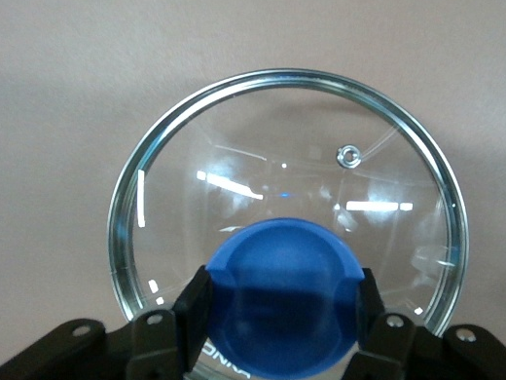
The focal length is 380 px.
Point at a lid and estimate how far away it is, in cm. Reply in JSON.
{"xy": [298, 145], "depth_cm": 25.5}
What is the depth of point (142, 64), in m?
0.254
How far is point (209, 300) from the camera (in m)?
0.148
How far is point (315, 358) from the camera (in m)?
0.143
